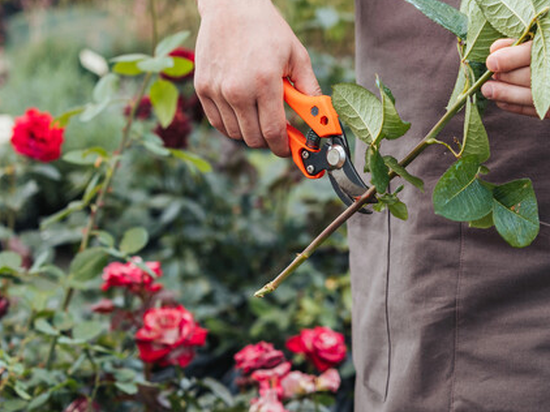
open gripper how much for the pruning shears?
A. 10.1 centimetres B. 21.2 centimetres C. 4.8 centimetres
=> C
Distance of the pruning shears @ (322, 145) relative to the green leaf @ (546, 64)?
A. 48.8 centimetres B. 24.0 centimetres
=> B
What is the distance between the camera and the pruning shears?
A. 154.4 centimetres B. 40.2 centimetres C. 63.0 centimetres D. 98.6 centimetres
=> D
